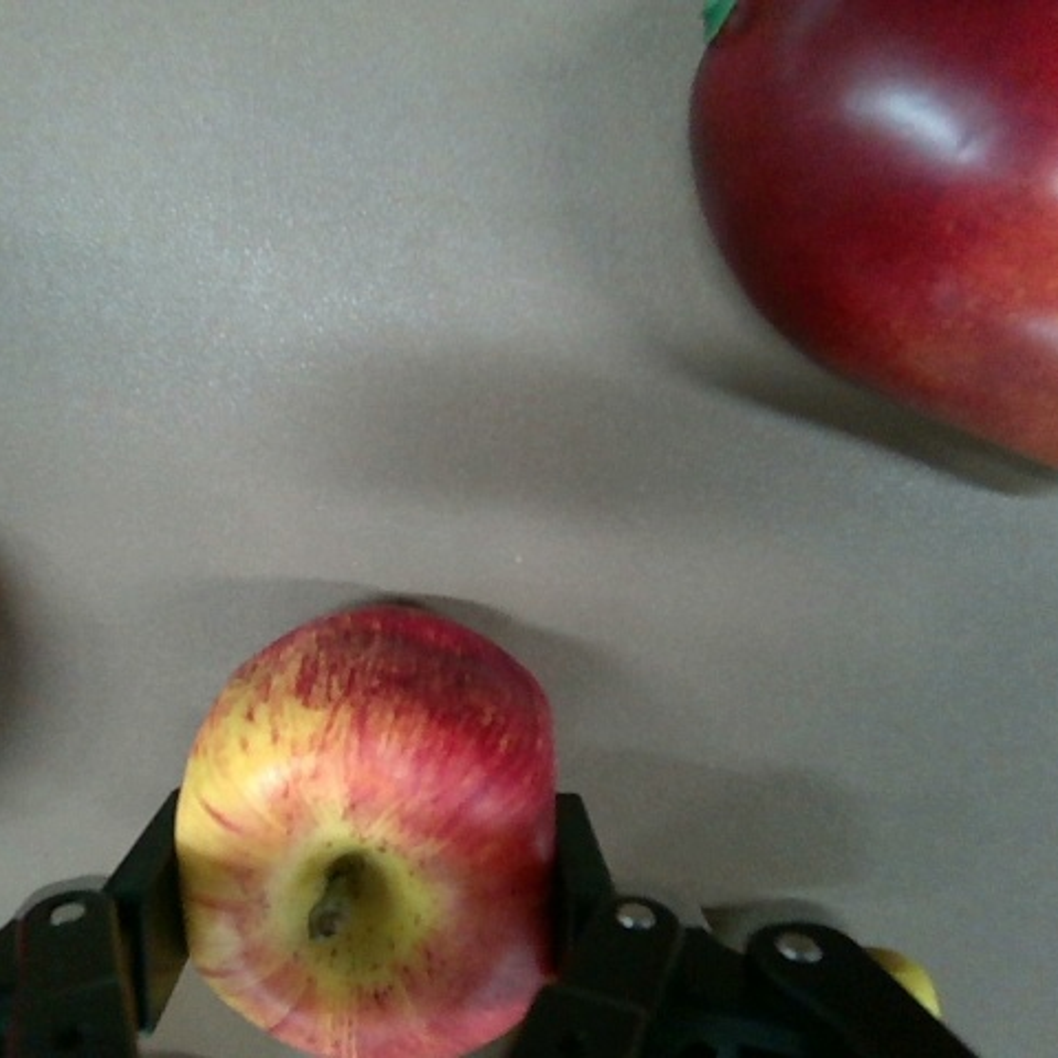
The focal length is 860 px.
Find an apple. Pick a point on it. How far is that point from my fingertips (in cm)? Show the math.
Where the fingertips would meet: pixel (374, 861), depth ≈ 16.4 cm
Apple: pixel (364, 816), depth ≈ 12.9 cm
Ahead = object depth − fingertip depth = 12.9 − 16.4 = -3.5 cm
Right of the fingertips ≈ 0.1 cm
Down from the fingertips ≈ -2.0 cm
Straight-line distance = √(ahead² + right² + down²) = √((-3.5)² + 0.1² + (-2.0)²) = 4.0 cm
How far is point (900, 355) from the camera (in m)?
0.12
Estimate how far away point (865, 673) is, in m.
0.18
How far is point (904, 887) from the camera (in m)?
0.19
